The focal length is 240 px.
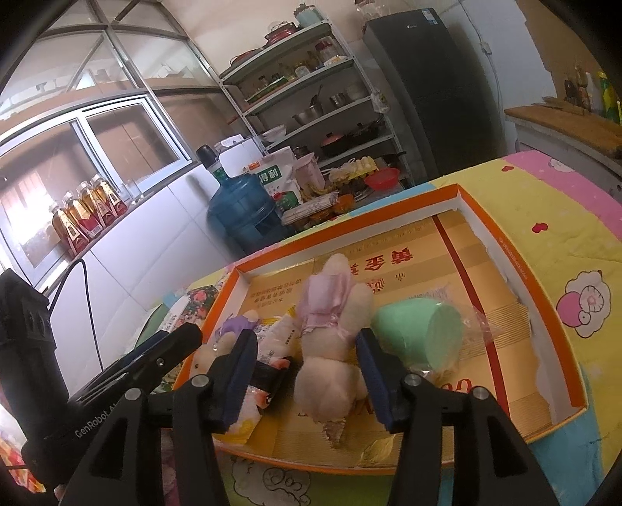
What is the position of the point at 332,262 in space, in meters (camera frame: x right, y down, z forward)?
(0.016, -0.006, 0.151)

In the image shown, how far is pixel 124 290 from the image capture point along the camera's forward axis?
1.794 feet

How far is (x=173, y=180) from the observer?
0.847 meters

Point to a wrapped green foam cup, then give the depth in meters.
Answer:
(423, 336), 0.102 meters

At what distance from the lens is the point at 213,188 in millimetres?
1075

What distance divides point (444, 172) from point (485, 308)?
5.889 ft

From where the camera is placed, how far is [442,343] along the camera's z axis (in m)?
0.103

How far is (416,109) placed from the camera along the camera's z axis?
121.8 centimetres

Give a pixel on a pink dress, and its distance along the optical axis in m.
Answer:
(325, 299), 0.135 m

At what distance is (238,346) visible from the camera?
0.102 m

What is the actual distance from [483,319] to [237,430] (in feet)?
0.582

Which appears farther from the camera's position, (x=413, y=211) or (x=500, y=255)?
(x=413, y=211)

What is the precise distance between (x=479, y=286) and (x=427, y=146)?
5.850 feet

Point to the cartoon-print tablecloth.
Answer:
[563, 217]

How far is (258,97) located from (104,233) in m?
1.586

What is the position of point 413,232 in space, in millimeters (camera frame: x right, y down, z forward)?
(107, -41, 227)

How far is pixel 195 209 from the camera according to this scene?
0.924m

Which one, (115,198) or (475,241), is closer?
(475,241)

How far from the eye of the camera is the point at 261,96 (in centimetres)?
146.4

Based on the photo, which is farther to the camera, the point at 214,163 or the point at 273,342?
the point at 214,163
